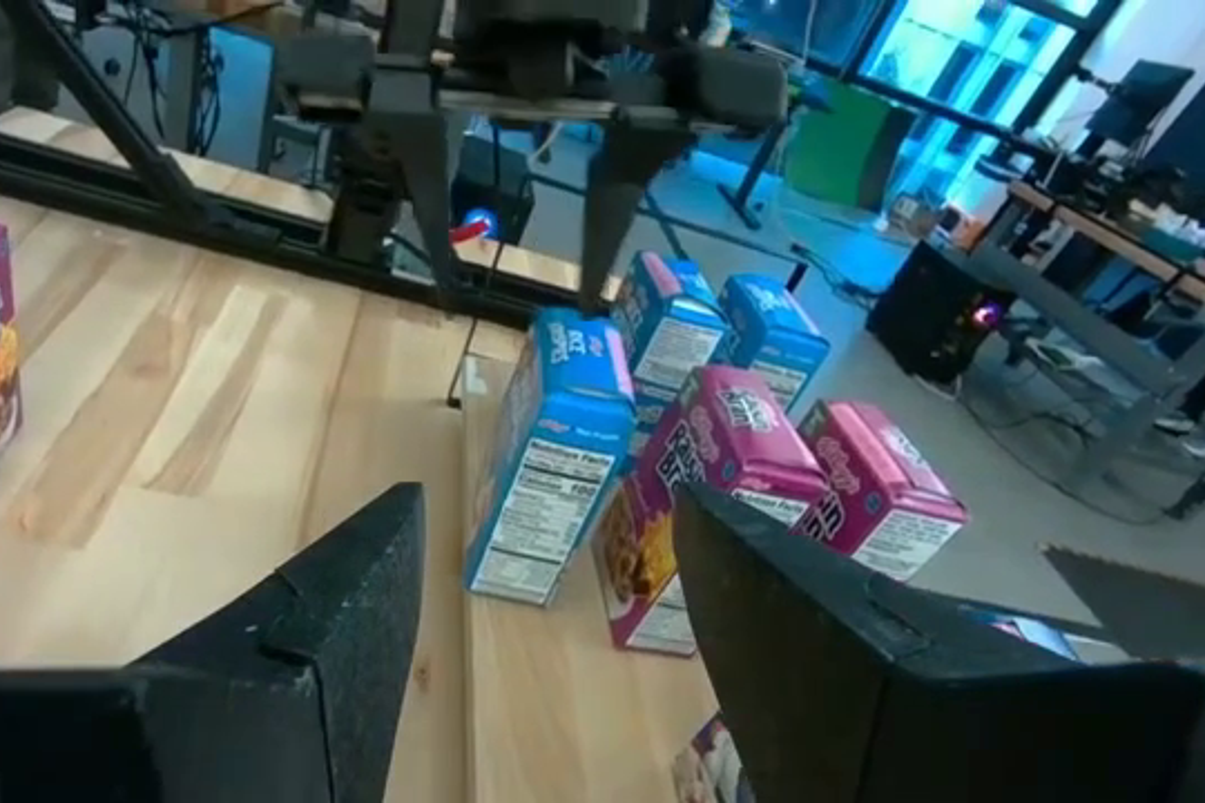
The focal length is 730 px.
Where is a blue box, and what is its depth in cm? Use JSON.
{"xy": [570, 409], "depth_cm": 28.3}
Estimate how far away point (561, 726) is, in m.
0.305
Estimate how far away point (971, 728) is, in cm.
4.9
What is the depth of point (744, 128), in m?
0.267
